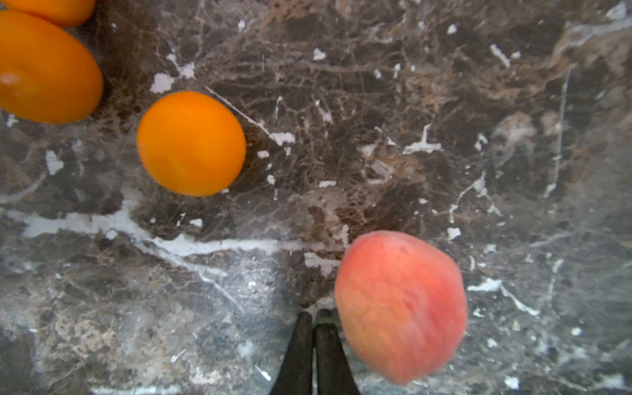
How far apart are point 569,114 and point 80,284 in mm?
225

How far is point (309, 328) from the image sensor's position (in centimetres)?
8.4

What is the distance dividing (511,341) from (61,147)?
21.6cm

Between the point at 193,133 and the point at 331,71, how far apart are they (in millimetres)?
57

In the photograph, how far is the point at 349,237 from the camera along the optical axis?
0.096 meters

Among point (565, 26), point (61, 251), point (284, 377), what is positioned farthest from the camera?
point (61, 251)

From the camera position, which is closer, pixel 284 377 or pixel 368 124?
pixel 284 377

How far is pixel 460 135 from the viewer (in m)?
0.089

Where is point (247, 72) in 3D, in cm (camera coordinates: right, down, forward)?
(-2.8, -4.8, 9.2)

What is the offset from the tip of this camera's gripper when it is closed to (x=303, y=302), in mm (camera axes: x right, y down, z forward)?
(-6, -6, 5)

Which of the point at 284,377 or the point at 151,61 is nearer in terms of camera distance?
the point at 284,377

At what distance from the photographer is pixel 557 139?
0.087 m

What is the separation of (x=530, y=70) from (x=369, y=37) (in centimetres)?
6.3

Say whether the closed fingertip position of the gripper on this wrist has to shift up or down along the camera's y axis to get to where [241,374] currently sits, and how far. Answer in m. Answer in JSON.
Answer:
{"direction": "down", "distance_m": 0.029}

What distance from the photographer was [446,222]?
9.3cm

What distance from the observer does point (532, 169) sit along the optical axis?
8.8 centimetres

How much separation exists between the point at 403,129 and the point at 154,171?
91 millimetres

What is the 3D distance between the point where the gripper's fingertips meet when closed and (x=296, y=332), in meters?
0.018

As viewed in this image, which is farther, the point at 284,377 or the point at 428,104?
the point at 428,104

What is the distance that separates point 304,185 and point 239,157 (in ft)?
0.094

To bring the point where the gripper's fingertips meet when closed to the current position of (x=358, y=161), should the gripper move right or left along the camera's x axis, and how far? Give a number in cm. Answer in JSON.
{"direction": "right", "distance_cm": 1.8}

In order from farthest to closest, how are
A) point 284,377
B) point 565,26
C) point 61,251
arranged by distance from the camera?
point 61,251, point 565,26, point 284,377

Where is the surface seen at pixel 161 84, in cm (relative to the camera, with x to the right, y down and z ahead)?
(-6.6, -4.5, 9.5)

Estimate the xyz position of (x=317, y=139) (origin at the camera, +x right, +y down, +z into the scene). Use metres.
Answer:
(0.001, -0.022, 0.093)

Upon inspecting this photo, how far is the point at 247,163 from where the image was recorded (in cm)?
9.6

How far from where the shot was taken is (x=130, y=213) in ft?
0.333

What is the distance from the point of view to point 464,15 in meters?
0.085
